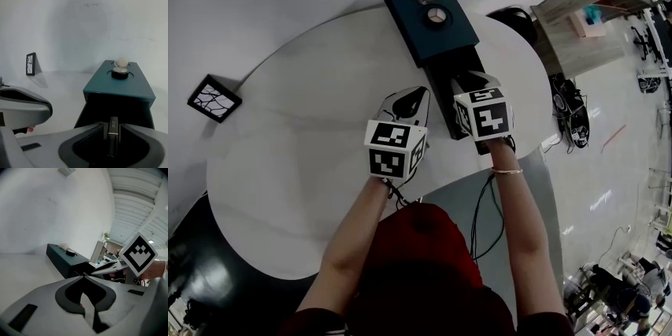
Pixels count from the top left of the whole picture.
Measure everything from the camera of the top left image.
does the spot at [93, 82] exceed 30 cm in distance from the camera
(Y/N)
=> N.
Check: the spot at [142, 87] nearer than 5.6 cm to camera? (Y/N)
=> N.
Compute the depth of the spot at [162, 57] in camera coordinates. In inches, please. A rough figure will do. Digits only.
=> 8
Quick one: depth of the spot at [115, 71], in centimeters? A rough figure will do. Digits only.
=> 18
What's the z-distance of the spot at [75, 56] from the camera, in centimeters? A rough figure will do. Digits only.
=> 38
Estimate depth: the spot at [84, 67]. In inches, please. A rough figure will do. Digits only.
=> 16
